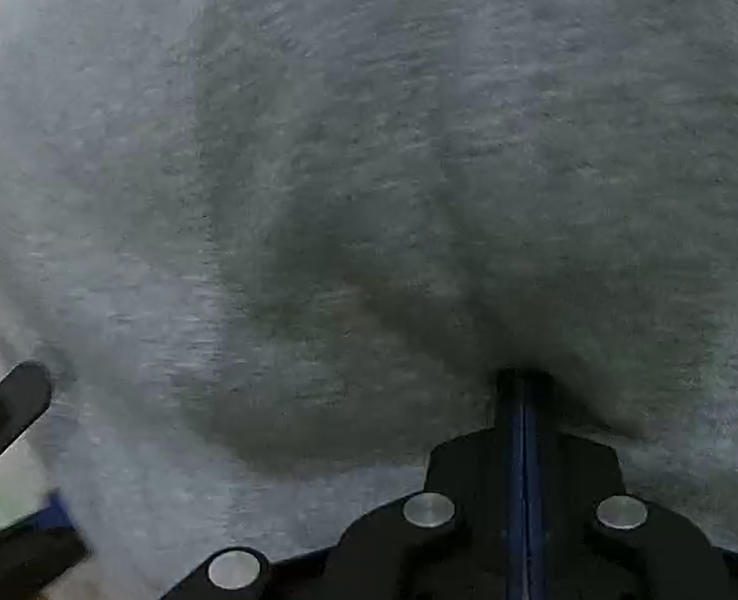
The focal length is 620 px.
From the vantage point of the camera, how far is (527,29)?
102 mm

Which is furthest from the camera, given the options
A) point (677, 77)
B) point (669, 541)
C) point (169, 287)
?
point (169, 287)

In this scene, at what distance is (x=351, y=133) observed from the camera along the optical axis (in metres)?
0.12

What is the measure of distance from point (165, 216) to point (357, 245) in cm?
6.4

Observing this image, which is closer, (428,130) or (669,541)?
(669,541)

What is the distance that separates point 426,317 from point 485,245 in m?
0.02

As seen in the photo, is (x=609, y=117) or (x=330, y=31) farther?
(x=330, y=31)

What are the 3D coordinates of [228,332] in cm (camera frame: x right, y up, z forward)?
(-3.6, -0.8, 15.5)

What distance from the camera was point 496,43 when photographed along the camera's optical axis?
10.5 cm

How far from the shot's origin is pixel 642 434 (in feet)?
0.35

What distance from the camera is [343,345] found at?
0.14m

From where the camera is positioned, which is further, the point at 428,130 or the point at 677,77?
the point at 428,130

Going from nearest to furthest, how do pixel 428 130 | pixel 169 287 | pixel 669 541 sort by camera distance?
pixel 669 541, pixel 428 130, pixel 169 287

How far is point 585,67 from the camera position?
3.86 inches

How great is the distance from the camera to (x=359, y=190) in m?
0.13

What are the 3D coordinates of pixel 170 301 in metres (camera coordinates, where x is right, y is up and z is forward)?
(-0.055, -0.001, 0.165)

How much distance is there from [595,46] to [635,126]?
0.052 feet

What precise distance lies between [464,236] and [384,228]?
0.058ft

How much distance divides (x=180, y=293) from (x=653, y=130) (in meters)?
0.12

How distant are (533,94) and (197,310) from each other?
101 mm

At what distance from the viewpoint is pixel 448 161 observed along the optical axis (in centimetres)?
11.3

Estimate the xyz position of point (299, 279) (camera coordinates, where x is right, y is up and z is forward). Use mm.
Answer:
(-16, 4, 140)

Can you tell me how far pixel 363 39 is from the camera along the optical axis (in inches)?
4.71
